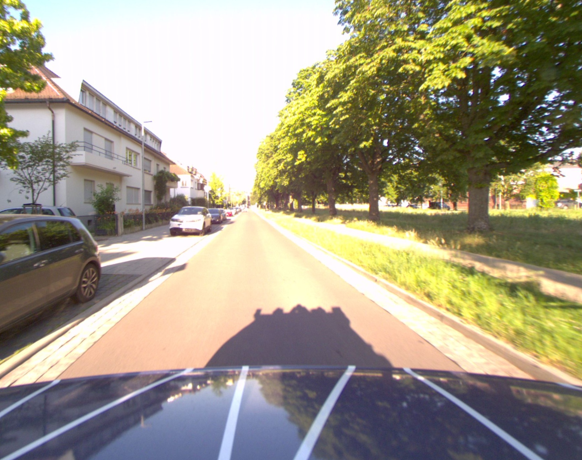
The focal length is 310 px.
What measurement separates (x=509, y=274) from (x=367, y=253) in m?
3.41

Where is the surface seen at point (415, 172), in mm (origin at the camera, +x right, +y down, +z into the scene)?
(8756, -4276, 24139)

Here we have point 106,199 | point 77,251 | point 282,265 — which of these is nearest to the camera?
point 77,251

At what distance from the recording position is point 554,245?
10.8 m

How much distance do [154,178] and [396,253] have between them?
26.8 m

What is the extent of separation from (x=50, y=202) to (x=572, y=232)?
78.7 ft

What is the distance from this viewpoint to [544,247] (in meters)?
10.2

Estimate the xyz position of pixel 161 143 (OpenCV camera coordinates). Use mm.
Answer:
(-15602, -10311, 34872)

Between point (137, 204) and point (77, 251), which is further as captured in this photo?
point (137, 204)

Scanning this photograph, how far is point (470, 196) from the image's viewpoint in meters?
12.4

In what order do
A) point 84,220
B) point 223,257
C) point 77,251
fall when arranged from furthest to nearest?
point 84,220, point 223,257, point 77,251

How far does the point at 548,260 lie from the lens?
838cm

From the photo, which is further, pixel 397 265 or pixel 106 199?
pixel 106 199

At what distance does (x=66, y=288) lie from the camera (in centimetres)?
418

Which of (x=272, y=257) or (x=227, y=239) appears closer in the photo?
(x=272, y=257)

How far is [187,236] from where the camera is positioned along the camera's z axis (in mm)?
17191

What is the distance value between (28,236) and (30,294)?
0.82 meters

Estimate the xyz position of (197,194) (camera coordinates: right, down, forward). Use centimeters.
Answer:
(-1812, -672, 5737)

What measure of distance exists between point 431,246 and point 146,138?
2866cm

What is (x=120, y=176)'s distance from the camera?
2123 centimetres

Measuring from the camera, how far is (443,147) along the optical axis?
11.3 m

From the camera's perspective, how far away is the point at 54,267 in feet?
13.0

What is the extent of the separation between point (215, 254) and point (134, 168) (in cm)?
1800
